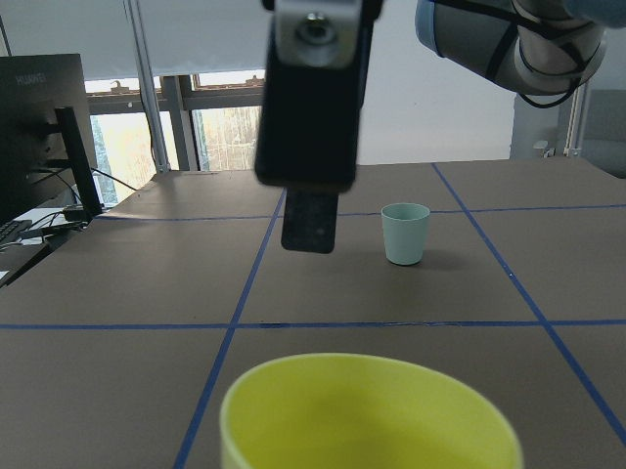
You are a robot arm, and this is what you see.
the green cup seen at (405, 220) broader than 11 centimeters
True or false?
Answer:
False.
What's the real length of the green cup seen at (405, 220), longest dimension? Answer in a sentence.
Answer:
Tip to tip, the green cup seen at (405, 220) measures about 10.5 centimeters.
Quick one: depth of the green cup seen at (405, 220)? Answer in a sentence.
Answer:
The depth at the green cup seen at (405, 220) is 70.3 centimeters.
